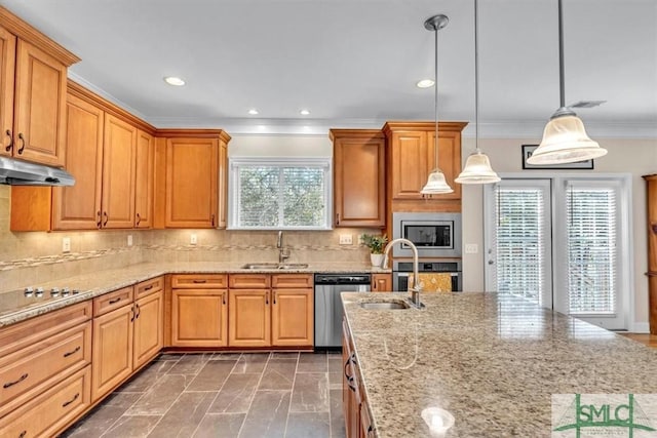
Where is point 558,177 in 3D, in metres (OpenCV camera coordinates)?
(2.90, -0.52, 4.19)

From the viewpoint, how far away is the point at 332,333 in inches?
141

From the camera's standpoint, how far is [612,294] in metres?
4.23

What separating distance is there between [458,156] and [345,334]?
251cm

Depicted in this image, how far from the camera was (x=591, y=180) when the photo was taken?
4.22 m

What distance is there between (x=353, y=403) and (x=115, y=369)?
2.10m

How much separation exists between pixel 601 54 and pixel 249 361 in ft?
13.2

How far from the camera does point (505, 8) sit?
6.57 ft

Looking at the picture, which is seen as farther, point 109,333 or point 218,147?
point 218,147

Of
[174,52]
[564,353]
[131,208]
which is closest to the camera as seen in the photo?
[564,353]

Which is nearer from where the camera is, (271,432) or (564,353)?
(564,353)

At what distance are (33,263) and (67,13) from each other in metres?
1.83

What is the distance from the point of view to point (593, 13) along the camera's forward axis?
205 cm

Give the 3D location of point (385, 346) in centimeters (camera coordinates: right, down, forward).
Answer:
(23, 51, 133)

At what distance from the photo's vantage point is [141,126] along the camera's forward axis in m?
3.51

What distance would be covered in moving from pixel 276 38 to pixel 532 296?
411cm

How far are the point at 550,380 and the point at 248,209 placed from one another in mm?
3648

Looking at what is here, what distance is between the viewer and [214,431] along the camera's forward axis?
224cm

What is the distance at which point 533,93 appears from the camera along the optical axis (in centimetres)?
327

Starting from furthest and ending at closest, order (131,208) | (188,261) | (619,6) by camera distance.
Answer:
(188,261) → (131,208) → (619,6)

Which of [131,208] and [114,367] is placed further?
[131,208]

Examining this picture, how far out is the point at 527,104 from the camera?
3.54 metres

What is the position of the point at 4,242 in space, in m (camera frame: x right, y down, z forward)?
(-2.30, 0.17, 2.37)
